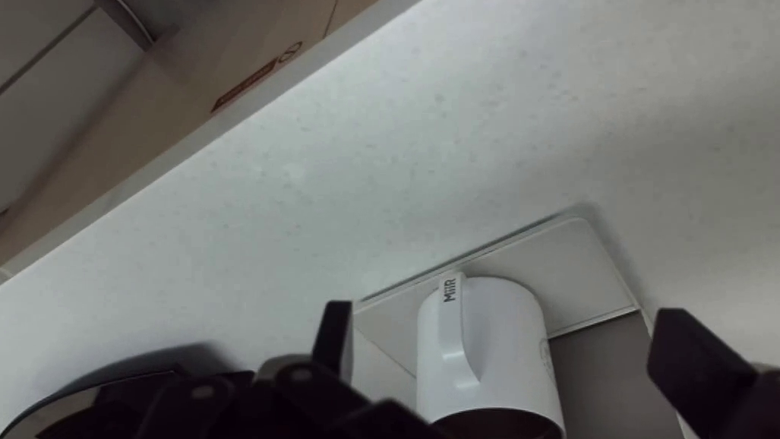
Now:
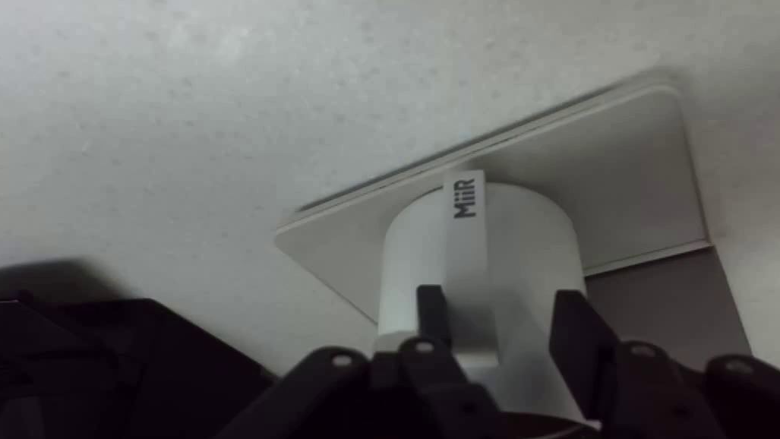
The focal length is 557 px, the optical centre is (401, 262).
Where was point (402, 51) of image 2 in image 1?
[425, 203]
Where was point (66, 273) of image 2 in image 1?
[193, 353]
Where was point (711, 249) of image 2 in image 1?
[638, 311]
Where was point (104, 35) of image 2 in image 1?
[251, 204]
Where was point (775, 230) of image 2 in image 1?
[688, 297]
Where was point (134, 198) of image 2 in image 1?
[251, 298]
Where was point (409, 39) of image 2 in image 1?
[429, 197]
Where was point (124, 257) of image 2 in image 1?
[237, 340]
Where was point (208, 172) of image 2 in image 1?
[303, 278]
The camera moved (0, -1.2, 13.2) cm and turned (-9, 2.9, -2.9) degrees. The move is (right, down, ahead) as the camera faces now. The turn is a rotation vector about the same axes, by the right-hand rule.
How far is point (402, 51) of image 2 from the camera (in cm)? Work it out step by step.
Match in image 1: (425, 203)
Lens distortion: small
Without the rotation = (425, 203) rotated by (9, -2.9, 2.9) degrees = (402, 113)
Disparity in y = 113 − 51 = 62 px
Pixels from centre = 113 − 262 = -149 px
Depth = (focal length × move down − pixels from centre × move ahead) / disparity = (557 × (-1.2) − (-149) × 13.2) / 62 = (-668.4 − (-1966.8)) / 62 = 1298.4 / 62 = 20.9 cm
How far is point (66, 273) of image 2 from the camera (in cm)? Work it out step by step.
Match in image 1: (193, 353)
Lens distortion: small
Without the rotation = (193, 353) rotated by (9, -2.9, 2.9) degrees = (161, 254)
Disparity in x = 161 − 66 = 95 px
Pixels from centre = 161 − 401 = -240 px
Depth = (focal length × move right − pixels from centre × move ahead) / disparity = (557 × 0 − (-240) × 13.2) / 95 = (0 − (-3168)) / 95 = 3168 / 95 = 33.3 cm
